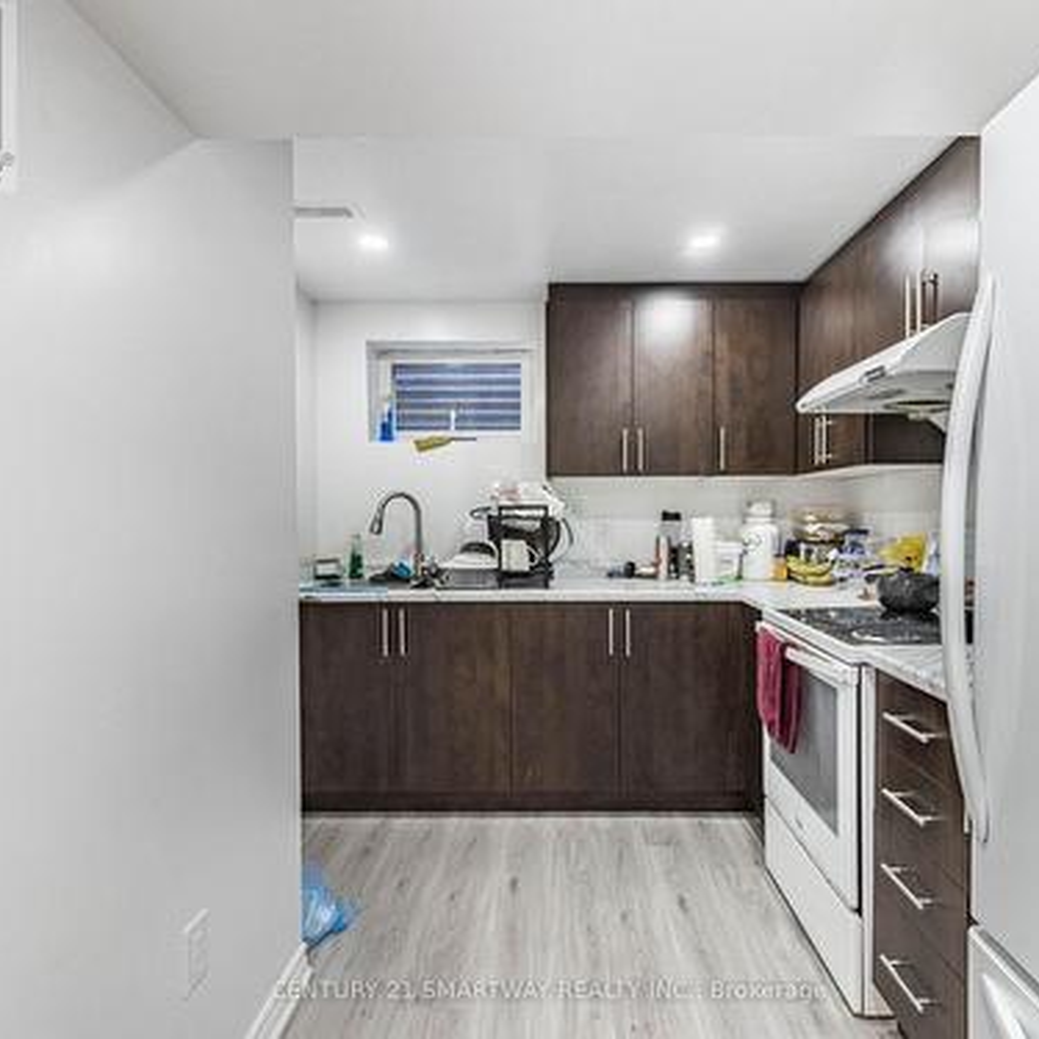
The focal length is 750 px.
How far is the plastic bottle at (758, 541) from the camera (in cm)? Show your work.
Endpoints: (758, 500), (761, 582)
Real size ≈ 38.4 cm
Size in pixels = √((761 − 758)² + (582 − 500)²) = 82 px
Depth = focal length × real size ÷ size in pixels = 750 × 38.4 ÷ 82 = 351.2 cm
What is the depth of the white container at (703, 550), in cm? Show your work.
Endpoints: (702, 516), (707, 584)
Real size ≈ 30.7 cm
Size in pixels = √((707 − 702)² + (584 − 516)²) = 68 px
Depth = focal length × real size ÷ size in pixels = 750 × 30.7 ÷ 68 = 338.6 cm
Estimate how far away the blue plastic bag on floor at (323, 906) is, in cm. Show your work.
Endpoints: (312, 864), (311, 948)
Real size ≈ 25.7 cm
Size in pixels = √((312 − 311)² + (948 − 864)²) = 84 px
Depth = focal length × real size ÷ size in pixels = 750 × 25.7 ÷ 84 = 229.5 cm
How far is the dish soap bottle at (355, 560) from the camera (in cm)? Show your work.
Endpoints: (355, 533), (355, 581)
Real size ≈ 23.3 cm
Size in pixels = 581 − 533 = 48 px
Depth = focal length × real size ÷ size in pixels = 750 × 23.3 ÷ 48 = 364.1 cm
